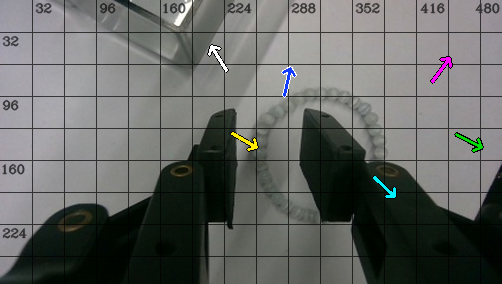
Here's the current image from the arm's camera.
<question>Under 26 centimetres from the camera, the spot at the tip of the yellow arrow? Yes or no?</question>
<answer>yes</answer>
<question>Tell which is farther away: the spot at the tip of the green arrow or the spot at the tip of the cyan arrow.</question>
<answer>the spot at the tip of the green arrow</answer>
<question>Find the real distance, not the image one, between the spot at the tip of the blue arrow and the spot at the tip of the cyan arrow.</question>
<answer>approx. 8.5 centimetres</answer>
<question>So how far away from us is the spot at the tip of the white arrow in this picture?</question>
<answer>approx. 12.8 centimetres</answer>
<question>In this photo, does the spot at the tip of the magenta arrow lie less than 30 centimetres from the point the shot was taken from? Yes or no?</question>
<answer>yes</answer>
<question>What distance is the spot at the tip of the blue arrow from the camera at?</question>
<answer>approx. 12.8 centimetres</answer>
